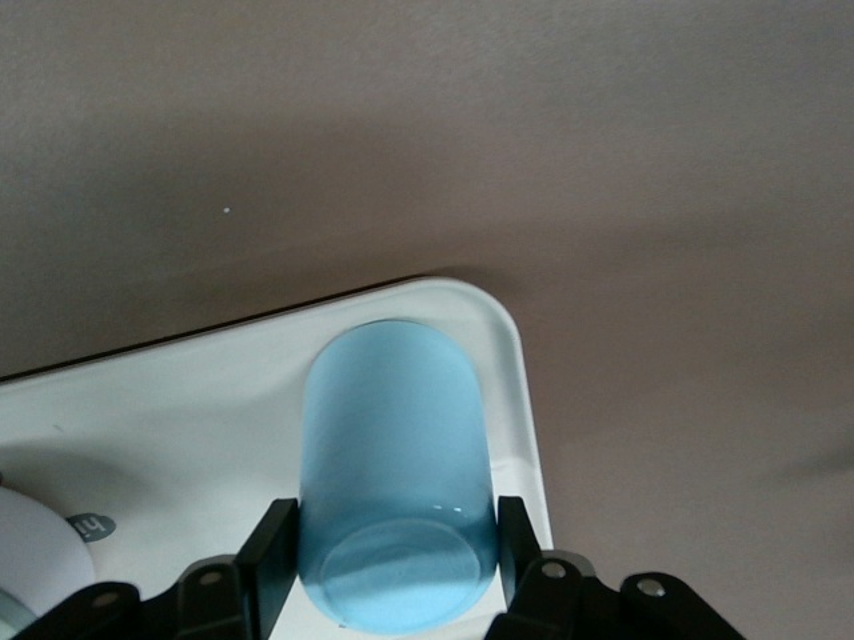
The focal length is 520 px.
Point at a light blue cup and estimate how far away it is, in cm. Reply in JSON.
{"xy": [398, 543], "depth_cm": 13.0}
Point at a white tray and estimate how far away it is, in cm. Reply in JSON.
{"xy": [170, 439], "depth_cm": 21.2}
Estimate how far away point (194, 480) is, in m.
0.22
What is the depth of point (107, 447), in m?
0.21
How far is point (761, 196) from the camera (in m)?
0.20
